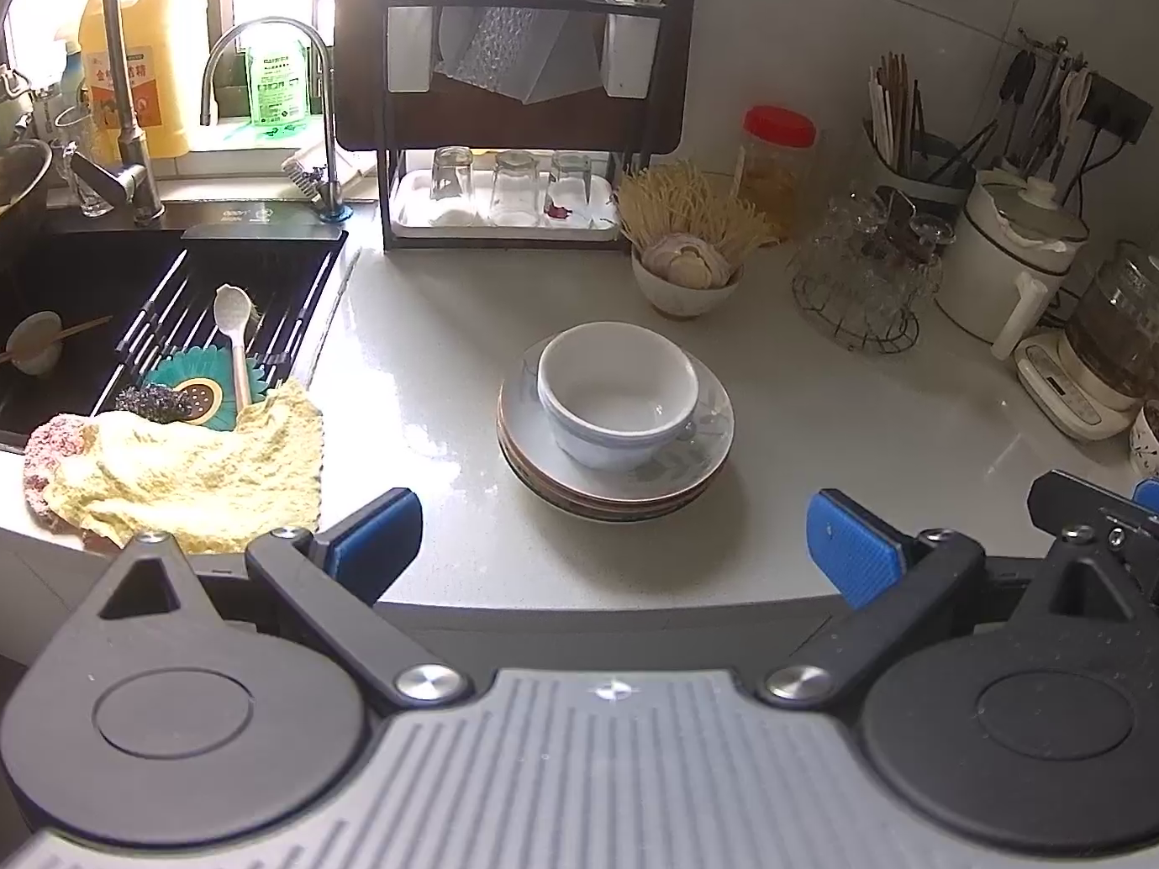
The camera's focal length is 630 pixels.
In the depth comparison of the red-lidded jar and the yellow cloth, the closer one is the yellow cloth.
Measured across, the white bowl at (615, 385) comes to 11.9 centimeters.
